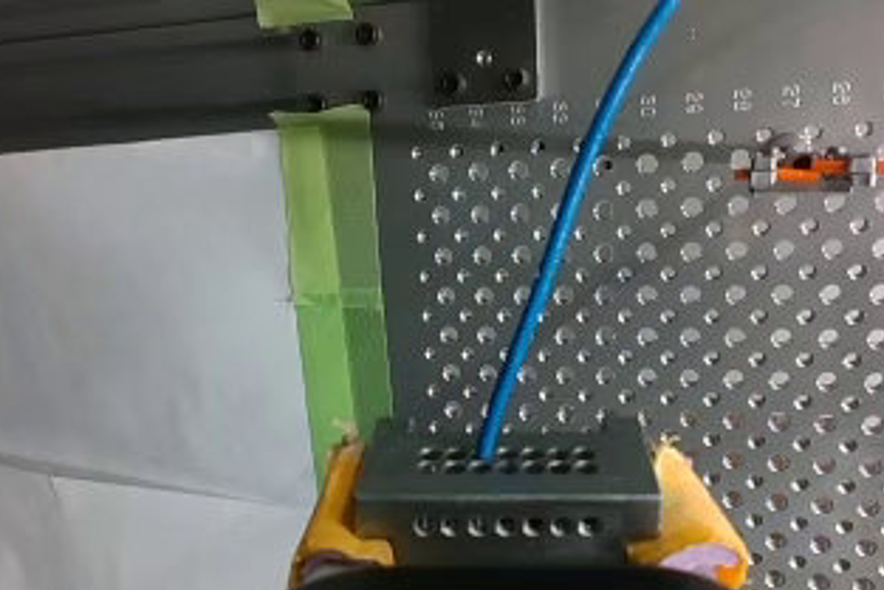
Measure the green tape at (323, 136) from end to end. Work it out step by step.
Physical span ~ 16.1 cm
Edge pixels: (322, 115), (353, 424)
Span in pixels = sqrt((353 - 322)**2 + (424 - 115)**2) = 311 px
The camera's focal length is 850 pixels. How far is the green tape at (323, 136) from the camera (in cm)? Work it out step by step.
Depth = focal length * physical span / span in pixels = 850 * 16.1 / 311 = 44.0 cm
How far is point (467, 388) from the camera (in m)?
0.44
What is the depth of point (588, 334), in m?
0.41
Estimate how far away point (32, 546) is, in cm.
55.6
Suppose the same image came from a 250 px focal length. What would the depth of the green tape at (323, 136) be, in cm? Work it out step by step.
Depth = focal length * physical span / span in pixels = 250 * 16.1 / 311 = 12.9 cm
